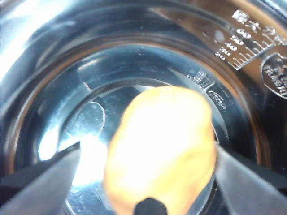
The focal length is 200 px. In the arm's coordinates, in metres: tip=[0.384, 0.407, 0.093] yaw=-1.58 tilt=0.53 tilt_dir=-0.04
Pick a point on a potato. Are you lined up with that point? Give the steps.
Potato: pixel (161, 150)
Spot straight below the gripper: (146, 145)
Offset right in the picture ≈ 0.006 m
Offset up in the picture ≈ -0.001 m
Picture right, in the arm's axes = (cos(yaw), sin(yaw)) = (cos(-1.58), sin(-1.58)) = (-0.009, -1.000)
Picture up, in the arm's axes = (-sin(yaw), cos(yaw)) = (1.000, -0.009)
Move = offset right × picture right + offset up × picture up = 0.006 × (-0.009, -1.000) + (-0.001) × (1.000, -0.009) = (-0.001, -0.006) m
Target = tip + move = (0.384, 0.407) + (-0.001, -0.006) = (0.383, 0.401) m
Distance to move = √((-0.001)² + (-0.006)²) = 0.006 m
Lined up (within 0.02 m)? 0.006 < 0.02, so yes
